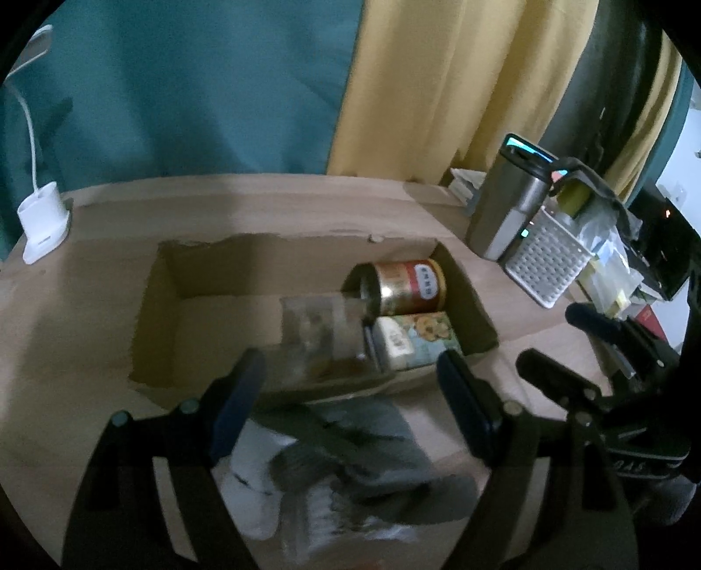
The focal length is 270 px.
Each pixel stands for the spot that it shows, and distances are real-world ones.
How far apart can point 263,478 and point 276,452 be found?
0.021 meters

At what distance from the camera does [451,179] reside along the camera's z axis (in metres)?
0.525

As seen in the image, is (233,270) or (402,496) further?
(233,270)

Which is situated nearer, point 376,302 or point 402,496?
point 402,496

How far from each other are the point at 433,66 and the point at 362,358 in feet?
1.331

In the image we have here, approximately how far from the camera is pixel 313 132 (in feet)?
1.247

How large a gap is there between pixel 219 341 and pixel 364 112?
0.376m

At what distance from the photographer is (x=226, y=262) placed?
21.2 centimetres

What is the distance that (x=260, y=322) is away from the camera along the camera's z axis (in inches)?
9.00

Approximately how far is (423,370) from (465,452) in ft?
0.351

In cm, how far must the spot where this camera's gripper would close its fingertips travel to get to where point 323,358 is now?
5.9

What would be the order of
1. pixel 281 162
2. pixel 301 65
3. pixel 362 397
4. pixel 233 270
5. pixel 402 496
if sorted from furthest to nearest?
pixel 281 162 → pixel 301 65 → pixel 233 270 → pixel 362 397 → pixel 402 496

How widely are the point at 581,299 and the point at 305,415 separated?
1.631 ft

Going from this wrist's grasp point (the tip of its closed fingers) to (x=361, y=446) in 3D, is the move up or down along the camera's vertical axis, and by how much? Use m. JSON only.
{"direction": "down", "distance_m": 0.058}

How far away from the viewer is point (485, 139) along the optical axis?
454mm

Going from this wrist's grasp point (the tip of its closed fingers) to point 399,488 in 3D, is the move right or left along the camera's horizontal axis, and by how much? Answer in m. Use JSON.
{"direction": "right", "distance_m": 0.027}

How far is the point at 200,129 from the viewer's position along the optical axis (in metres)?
0.319

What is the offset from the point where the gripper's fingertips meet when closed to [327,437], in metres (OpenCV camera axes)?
(-0.012, 0.053, 0.007)

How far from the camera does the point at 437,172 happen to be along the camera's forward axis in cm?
50.0

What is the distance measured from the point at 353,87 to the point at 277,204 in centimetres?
21.2

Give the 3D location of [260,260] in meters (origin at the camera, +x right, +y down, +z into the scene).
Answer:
(-0.075, -0.020, 0.220)

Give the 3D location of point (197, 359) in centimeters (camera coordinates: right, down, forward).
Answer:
(-12.5, 6.2, 19.1)

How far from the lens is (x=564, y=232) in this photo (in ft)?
0.849

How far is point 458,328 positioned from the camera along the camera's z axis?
0.224m

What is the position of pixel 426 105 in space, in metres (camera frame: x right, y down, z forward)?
(0.123, -0.286, 0.349)

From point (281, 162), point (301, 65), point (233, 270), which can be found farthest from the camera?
point (281, 162)

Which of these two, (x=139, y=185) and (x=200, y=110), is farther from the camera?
(x=139, y=185)
